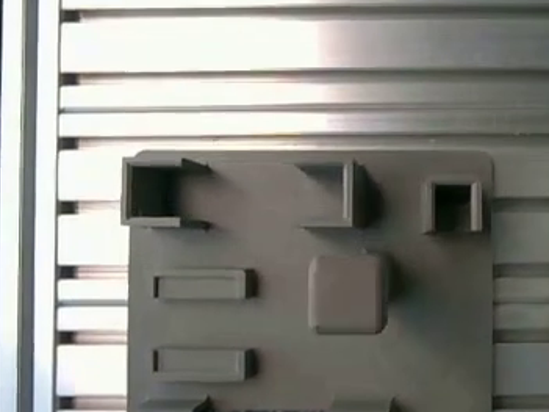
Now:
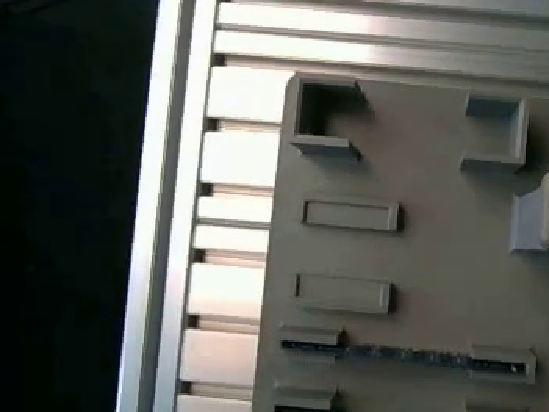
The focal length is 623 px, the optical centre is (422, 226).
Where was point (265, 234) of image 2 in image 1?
[125, 311]
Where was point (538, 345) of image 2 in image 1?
[401, 395]
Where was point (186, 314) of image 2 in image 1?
[57, 396]
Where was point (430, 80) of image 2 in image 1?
[273, 144]
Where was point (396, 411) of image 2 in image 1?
out of view
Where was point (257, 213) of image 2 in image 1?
[117, 291]
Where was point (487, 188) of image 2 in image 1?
[335, 246]
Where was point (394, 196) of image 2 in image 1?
[243, 264]
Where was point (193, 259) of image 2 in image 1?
[58, 342]
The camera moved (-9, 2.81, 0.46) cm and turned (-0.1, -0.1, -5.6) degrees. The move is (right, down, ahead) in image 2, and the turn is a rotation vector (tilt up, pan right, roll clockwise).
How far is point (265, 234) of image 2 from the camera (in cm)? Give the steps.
Same point in image 1: (125, 311)
Lens distortion: small
Without the rotation = (125, 311) rotated by (0.1, 0.1, 5.6) degrees = (120, 281)
Parallax in x = 120 - 265 = -145 px
Pixels from centre = 120 - 422 = -302 px
Depth = (focal length * move right - pixels from centre * move ahead) / parallax = (623 * (-9) - (-302) * 0.46) / (-145) = (-5607 - (-138.92)) / (-145) = -5468.08 / (-145) = 37.7 cm
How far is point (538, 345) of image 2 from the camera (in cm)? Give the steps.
Same point in image 1: (401, 395)
Lens distortion: small
Without the rotation = (401, 395) rotated by (0.1, 0.1, 5.6) degrees = (386, 391)
Parallax in x = 386 - 538 = -152 px
Pixels from centre = 386 - 422 = -36 px
Depth = (focal length * move right - pixels from centre * move ahead) / parallax = (623 * (-9) - (-36) * 0.46) / (-152) = (-5607 - (-16.56)) / (-152) = -5590.44 / (-152) = 36.8 cm
